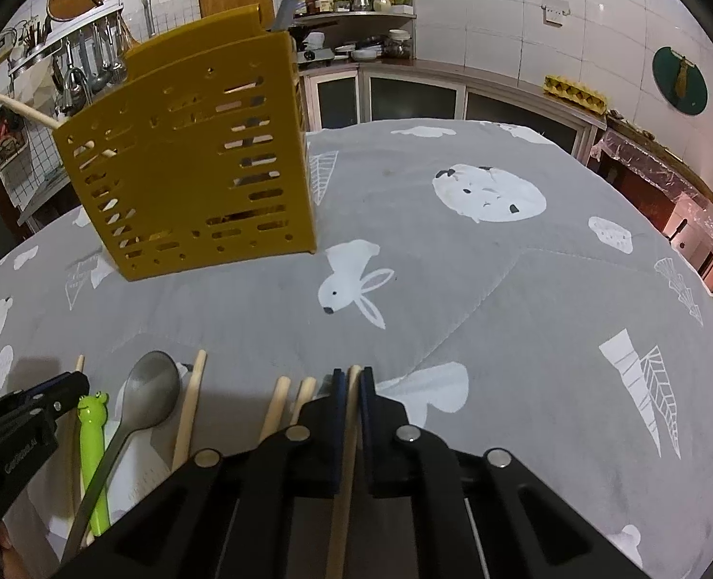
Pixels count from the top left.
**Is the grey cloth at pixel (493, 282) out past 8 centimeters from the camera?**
Yes.

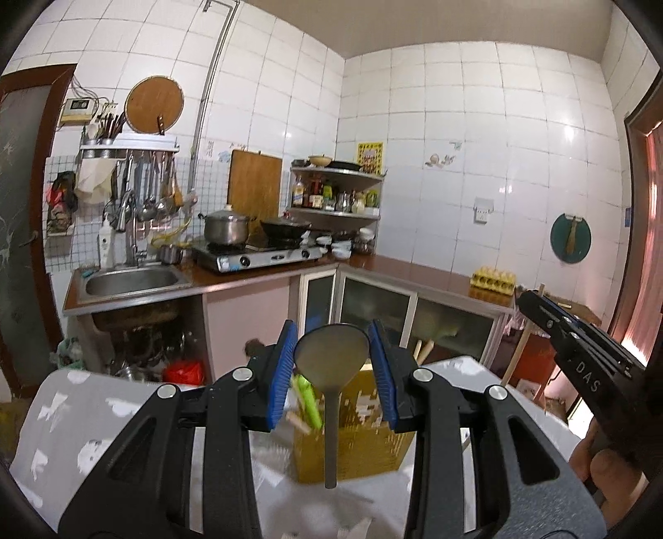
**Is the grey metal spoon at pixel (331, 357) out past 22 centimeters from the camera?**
No.

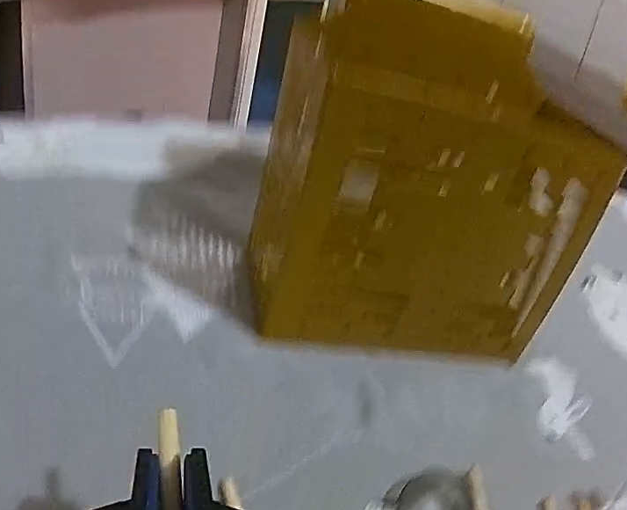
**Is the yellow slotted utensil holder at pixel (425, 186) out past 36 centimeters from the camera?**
No.

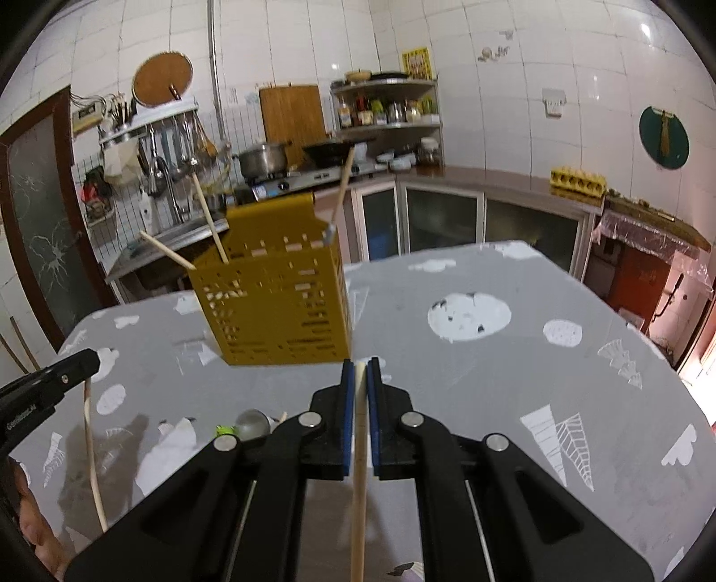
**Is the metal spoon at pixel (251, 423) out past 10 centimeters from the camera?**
Yes.

